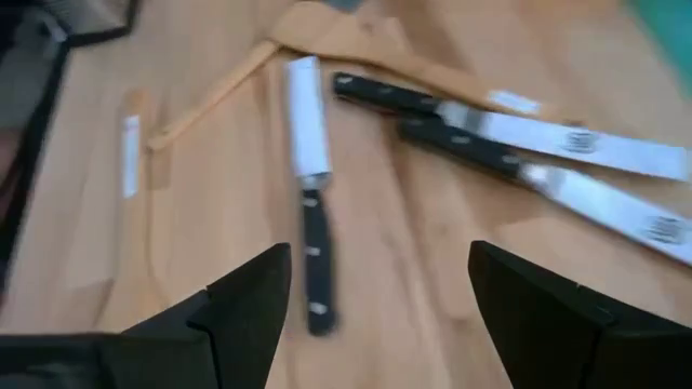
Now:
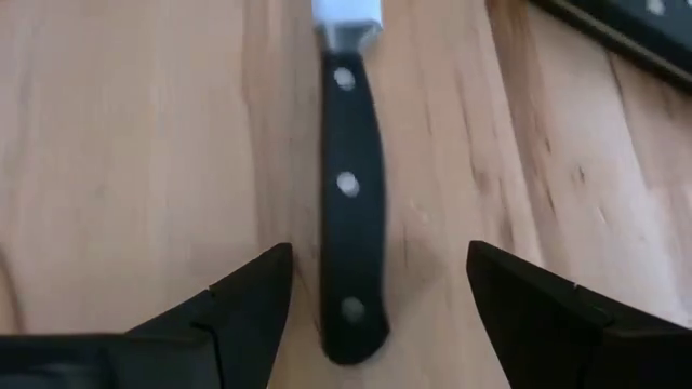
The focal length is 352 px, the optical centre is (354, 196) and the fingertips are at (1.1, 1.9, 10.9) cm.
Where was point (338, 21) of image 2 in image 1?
[308, 176]
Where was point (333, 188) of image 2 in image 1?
[309, 256]
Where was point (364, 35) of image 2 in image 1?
[321, 180]
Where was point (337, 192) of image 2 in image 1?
[310, 257]
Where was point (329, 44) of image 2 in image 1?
[304, 186]
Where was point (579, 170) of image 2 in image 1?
[443, 228]
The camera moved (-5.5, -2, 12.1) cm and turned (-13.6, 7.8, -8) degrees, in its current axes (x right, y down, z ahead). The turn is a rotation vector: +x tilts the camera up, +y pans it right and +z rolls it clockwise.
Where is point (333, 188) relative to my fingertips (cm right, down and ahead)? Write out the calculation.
In image 1: (309, 256)
Lens distortion: small
Corrected for the turn = (309, 256) rotated by (13.6, -7.8, 8) degrees = (258, 162)
Shift in x = 258 - 333 = -75 px
Pixels from centre = 258 - 354 = -96 px
Depth = (focal length × move right - pixels from centre × move ahead) / shift = (352 × (-5.5) - (-96) × 12.1) / (-75) = (-1936 - (-1161.6)) / (-75) = -774.4 / (-75) = 10.3 cm
Right of the camera = (x - centre x) × depth / focal length = (333 - 354) × 10.3 / 352 = -0.6 cm
Down from the camera = (y - centre y) × depth / focal length = (188 - 196) × 10.3 / 352 = -0.2 cm
From the fingertips = (right, down, depth) - fingertips = (-0.6, -0.2, 10.3) - (1.1, 1.9, 10.9) = (-1.7, -2.1, -0.6) cm
Would the fingertips close on that exact spot? no
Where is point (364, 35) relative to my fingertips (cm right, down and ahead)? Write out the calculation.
In image 1: (321, 180)
Lens distortion: small
Corrected for the turn = (321, 180) rotated by (13.6, -7.8, 8) degrees = (278, 84)
Shift in x = 278 - 364 = -86 px
Pixels from centre = 278 - 354 = -76 px
Depth = (focal length × move right - pixels from centre × move ahead) / shift = (352 × (-5.5) - (-76) × 12.1) / (-86) = (-1936 - (-919.6)) / (-86) = -1016.4 / (-86) = 11.8 cm
Right of the camera = (x - centre x) × depth / focal length = (364 - 354) × 11.8 / 352 = 0.3 cm
Down from the camera = (y - centre y) × depth / focal length = (35 - 196) × 11.8 / 352 = -5.4 cm
From the fingertips = (right, down, depth) - fingertips = (0.3, -5.4, 11.8) - (1.1, 1.9, 10.9) = (-0.8, -7.3, 0.9) cm
Would the fingertips close on that exact spot? no
